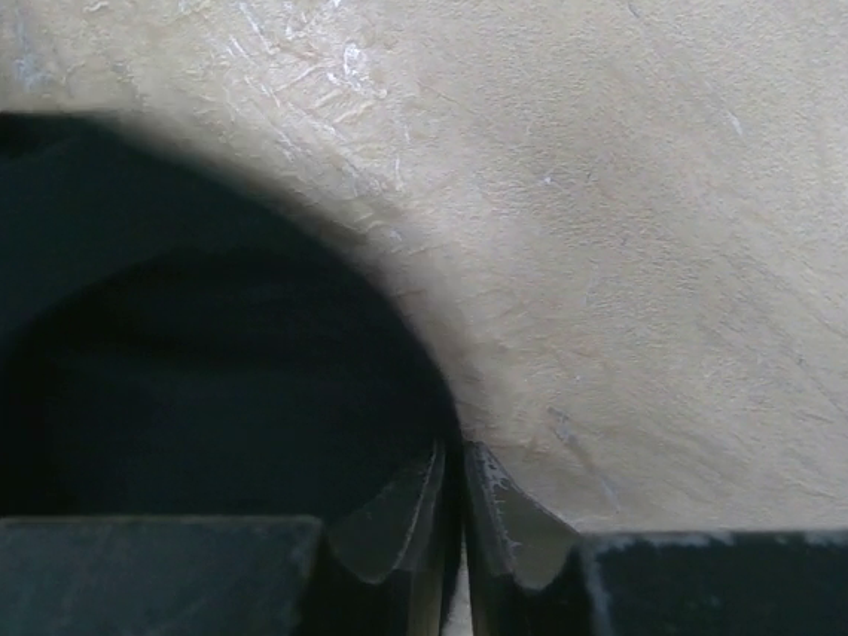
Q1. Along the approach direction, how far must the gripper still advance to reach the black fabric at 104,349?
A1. 2.9 centimetres

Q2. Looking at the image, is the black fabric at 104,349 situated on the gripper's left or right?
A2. left

